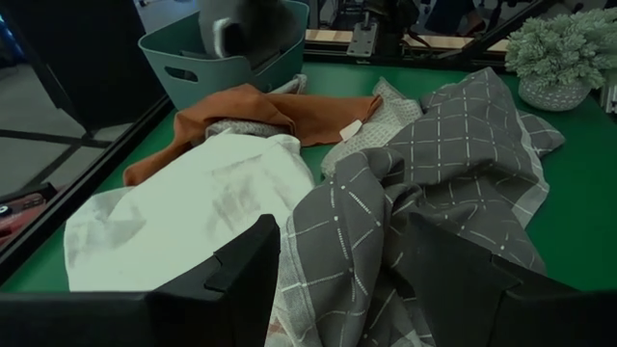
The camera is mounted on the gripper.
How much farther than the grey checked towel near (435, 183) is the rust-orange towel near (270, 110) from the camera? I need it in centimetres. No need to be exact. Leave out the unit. 5
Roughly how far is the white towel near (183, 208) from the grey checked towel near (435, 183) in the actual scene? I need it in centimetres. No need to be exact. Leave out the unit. 26
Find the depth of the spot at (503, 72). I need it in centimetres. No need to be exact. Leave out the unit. 60
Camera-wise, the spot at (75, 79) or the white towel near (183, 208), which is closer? white towel near (183, 208)
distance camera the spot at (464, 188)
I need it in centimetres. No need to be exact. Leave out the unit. 36
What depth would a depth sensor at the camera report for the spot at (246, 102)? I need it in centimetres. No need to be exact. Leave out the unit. 38
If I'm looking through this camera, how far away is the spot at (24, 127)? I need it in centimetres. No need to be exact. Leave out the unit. 207
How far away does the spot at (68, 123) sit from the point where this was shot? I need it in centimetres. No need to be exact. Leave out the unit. 209
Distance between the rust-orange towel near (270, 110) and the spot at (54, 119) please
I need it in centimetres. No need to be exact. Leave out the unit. 248
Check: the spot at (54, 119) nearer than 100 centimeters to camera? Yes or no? No.
